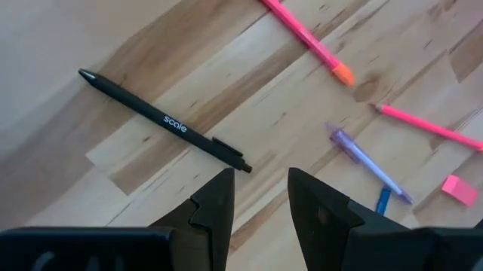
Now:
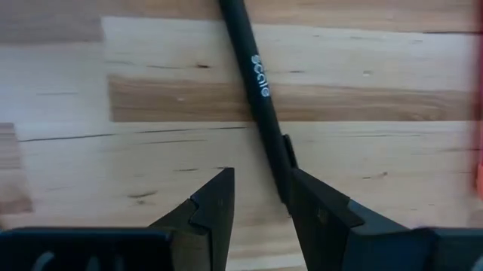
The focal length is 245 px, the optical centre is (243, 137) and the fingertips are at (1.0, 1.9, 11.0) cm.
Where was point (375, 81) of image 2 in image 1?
[237, 75]
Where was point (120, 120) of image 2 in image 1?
[131, 192]
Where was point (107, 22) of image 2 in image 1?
[89, 155]
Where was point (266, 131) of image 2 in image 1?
[201, 144]
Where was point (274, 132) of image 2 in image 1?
[206, 143]
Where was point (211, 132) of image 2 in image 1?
[175, 165]
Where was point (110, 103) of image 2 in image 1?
[119, 188]
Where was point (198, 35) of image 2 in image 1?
[132, 128]
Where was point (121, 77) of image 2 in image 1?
[115, 173]
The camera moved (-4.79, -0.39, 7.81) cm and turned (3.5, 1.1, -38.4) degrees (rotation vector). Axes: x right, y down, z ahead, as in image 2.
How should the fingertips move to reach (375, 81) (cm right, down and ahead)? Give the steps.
Same point in image 1: (237, 75)
Lens distortion: small
Corrected for the turn = (237, 75) rotated by (-3.5, -1.1, 38.4) degrees = (267, 98)
Shift in x = 267 - 375 = -108 px
Pixels from centre = 267 - 243 = 24 px
Depth = (focal length · move right - pixels from centre · move ahead) / shift = (245 · (-4.79) - 24 · 7.81) / (-108) = (-1173.55 - 187.44) / (-108) = -1360.99 / (-108) = 12.6 cm
Right of the camera = (x - centre x) · depth / focal length = (375 - 243) · 12.6 / 245 = 6.8 cm
Down from the camera = (y - centre y) · depth / focal length = (81 - 137) · 12.6 / 245 = -2.9 cm
Offset = (right, down, depth) - fingertips = (6.8, -2.9, 12.6) - (1.0, 1.9, 11.0) = (5.8, -4.8, 1.6) cm
Between the fingers? no
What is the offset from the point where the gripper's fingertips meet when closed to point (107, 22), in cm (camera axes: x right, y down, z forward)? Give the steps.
Same point in image 1: (89, 155)
Lens distortion: small
Corrected for the turn = (89, 155) rotated by (-3.5, -1.1, 38.4) degrees = (101, 67)
Shift in y = 67 - 22 = 45 px
Pixels from centre = 67 - 137 = -70 px
Depth = (focal length · move down - pixels from centre · move ahead) / shift = (245 · (-0.39) - (-70) · 7.81) / 45 = (-95.55 - (-546.7)) / 45 = 451.15 / 45 = 10.0 cm
Right of the camera = (x - centre x) · depth / focal length = (107 - 243) · 10.0 / 245 = -5.6 cm
Down from the camera = (y - centre y) · depth / focal length = (22 - 137) · 10.0 / 245 = -4.7 cm
Offset = (right, down, depth) - fingertips = (-5.6, -4.7, 10.0) - (1.0, 1.9, 11.0) = (-6.6, -6.6, -1.0) cm
Between the fingers? no
